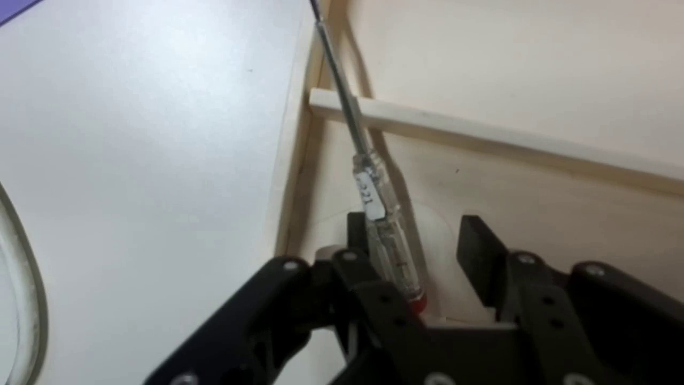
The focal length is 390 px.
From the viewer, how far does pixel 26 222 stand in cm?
18.8

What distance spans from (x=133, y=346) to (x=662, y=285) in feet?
0.836

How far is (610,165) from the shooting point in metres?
0.167

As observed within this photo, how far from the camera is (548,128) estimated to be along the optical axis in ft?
0.569

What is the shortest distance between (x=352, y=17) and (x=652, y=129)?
140 mm

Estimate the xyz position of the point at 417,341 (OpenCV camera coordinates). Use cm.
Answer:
(1.5, 3.0, 8.1)

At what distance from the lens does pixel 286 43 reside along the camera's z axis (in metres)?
0.173

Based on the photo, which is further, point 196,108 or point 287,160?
point 196,108

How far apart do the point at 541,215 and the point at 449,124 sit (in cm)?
6.4

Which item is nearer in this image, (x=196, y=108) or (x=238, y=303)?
(x=238, y=303)

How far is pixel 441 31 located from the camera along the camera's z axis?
0.169 m

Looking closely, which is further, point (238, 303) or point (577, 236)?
point (577, 236)

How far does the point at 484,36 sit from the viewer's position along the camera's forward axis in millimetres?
169

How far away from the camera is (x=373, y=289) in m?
0.101

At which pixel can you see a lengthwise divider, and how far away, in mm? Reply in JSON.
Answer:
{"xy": [480, 130], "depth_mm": 161}

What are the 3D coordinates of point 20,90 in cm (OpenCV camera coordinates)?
(-14.8, -4.7, 17.9)

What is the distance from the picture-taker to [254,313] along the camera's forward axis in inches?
3.82

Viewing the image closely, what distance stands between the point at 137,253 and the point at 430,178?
0.143m
